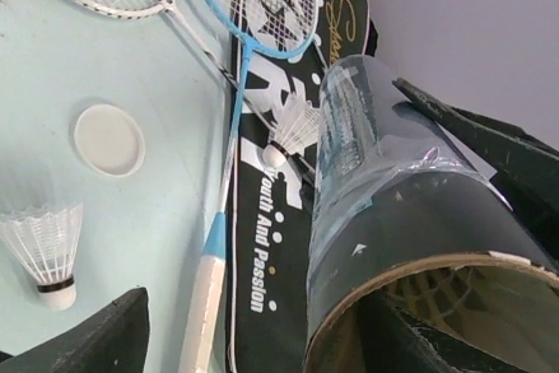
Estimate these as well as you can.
To place the white shuttlecock near [38, 248] at the black cover near [274, 248], the robot would have to move it horizontally to the right in the image.
Toward the white cap near [108, 139], the black cover near [274, 248] must move in the image in this vertical direction: up.
In the frame, the black cover near [274, 248] relative to the white cap near [108, 139] is on the right.
Vertical direction of the white cap near [108, 139] from the white shuttlecock near [38, 248] in the frame: up
Camera depth of the black cover near [274, 248] relative to the white shuttlecock near [38, 248]: farther.
